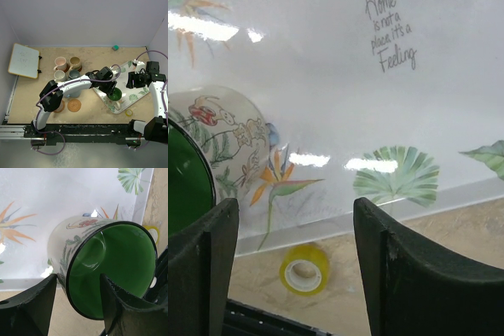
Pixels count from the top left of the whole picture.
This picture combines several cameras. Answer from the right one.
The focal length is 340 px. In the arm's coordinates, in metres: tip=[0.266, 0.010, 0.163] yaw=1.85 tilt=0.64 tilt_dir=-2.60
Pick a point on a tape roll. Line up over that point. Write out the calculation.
Tape roll: at (305, 268)
Going straight down, the gripper lands at: (329, 140)
Offset right in the image ≈ -0.021 m
Offset up in the image ≈ -0.132 m
Image right, in the arm's axes = (cos(yaw), sin(yaw)) = (cos(1.85), sin(1.85)) = (-0.276, 0.961)
Image up, in the arm's axes = (-sin(yaw), cos(yaw)) = (-0.961, -0.276)
Move = offset right × image right + offset up × image up = -0.021 × (-0.276, 0.961) + (-0.132) × (-0.961, -0.276) = (0.133, 0.016) m
New position = tip + move = (0.266, 0.010) + (0.133, 0.016) = (0.399, 0.026) m
Distance to move = √(0.133² + 0.016²) = 0.134 m
Lined up already (within 0.02 m)? 0.134 ≥ 0.02, so no
